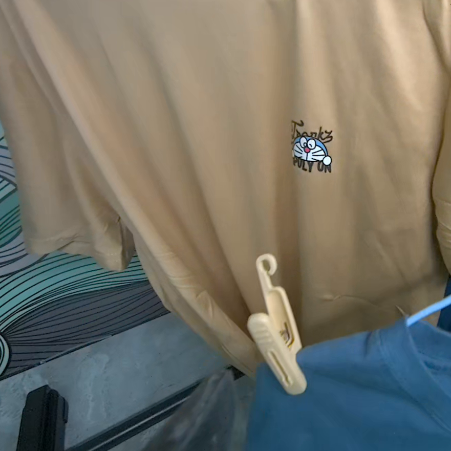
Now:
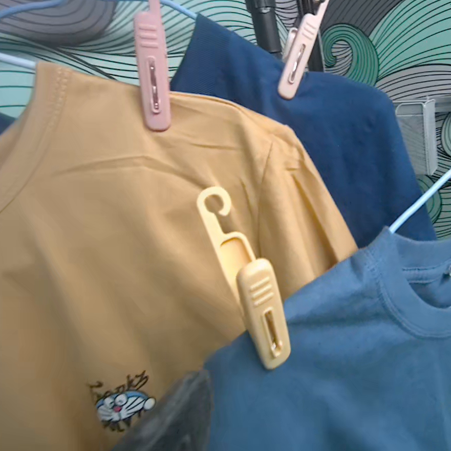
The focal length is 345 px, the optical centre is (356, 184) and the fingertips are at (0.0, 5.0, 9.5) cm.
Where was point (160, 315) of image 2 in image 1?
[357, 85]
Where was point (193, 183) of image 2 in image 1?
out of view
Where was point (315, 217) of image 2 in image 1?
out of view
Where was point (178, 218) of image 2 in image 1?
out of view
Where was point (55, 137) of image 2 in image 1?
out of view
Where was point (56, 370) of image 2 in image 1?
[278, 100]
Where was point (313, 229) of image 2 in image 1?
out of view
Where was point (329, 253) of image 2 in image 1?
out of view
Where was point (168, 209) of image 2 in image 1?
out of view
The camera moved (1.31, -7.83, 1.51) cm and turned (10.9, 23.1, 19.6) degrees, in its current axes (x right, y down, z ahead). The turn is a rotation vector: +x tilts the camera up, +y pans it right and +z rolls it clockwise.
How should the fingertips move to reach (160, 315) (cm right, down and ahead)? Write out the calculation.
Same point in image 1: (357, 85)
Lens distortion: small, but non-square pixels can throw off triangulation
Depth by eye ~ 22.0 cm
Right of the camera ~ -12.5 cm
Down from the camera ~ 7.8 cm
From the fingertips = (right, down, depth) - fingertips = (-12.5, 7.8, 22.0) - (0.0, 5.0, 9.5) = (-12.5, 2.8, 12.5) cm
Between the fingers? no
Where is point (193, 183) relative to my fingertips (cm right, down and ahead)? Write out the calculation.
Same point in image 1: out of view, so can't triangulate
Depth by eye ~ 21.4 cm
Right of the camera = (x - centre x) * depth / focal length = (193 - 356) * 21.4 / 345 = -10.1 cm
Down from the camera = (y - centre y) * depth / focal length = (183 - 184) * 21.4 / 345 = -0.1 cm
From the fingertips = (right, down, depth) - fingertips = (-10.1, -0.1, 21.4) - (0.0, 5.0, 9.5) = (-10.1, -5.1, 11.9) cm
Between the fingers? no
